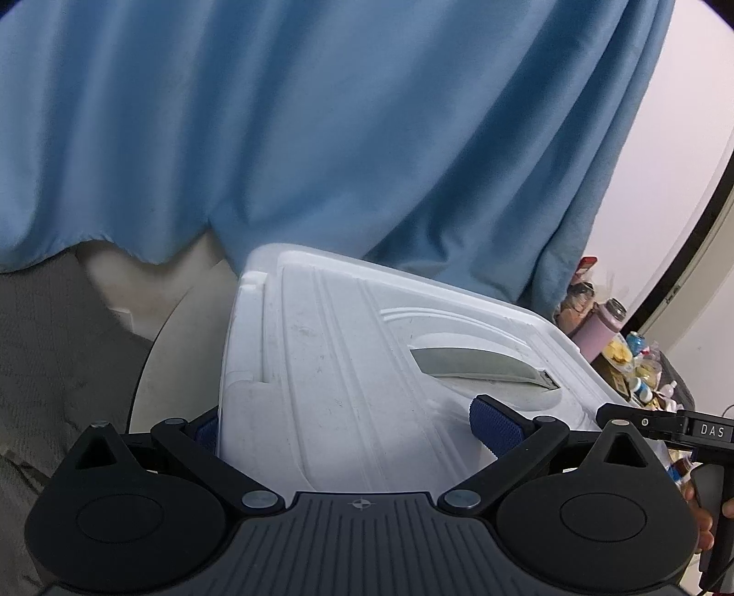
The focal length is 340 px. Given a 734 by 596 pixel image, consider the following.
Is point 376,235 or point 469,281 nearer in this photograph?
point 376,235

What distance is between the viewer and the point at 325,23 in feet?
1.198

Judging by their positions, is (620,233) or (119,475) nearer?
(119,475)

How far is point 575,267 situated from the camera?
2.250 feet

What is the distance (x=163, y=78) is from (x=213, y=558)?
0.571 metres

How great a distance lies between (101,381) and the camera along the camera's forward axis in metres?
0.611

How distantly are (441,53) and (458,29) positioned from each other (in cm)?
5.2

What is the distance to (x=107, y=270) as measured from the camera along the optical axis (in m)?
0.683

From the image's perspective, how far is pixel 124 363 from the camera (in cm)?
65.7

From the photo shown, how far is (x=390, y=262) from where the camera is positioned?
2.149 ft

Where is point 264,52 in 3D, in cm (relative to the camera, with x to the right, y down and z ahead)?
(-15.1, -41.2, 40.5)

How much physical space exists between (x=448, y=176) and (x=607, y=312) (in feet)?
1.545

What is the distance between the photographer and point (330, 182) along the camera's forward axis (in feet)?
1.716

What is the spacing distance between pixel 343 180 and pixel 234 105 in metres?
0.229

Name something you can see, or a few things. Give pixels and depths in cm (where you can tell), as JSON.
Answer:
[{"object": "white plastic lid", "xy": [349, 367]}, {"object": "blue curtain", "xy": [321, 138], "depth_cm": 48.6}, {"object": "grey recessed handle", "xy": [477, 367]}]

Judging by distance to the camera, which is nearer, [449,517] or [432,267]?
[449,517]

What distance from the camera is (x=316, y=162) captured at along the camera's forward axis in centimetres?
51.0

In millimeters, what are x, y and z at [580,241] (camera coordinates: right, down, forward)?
(487, -167, 641)
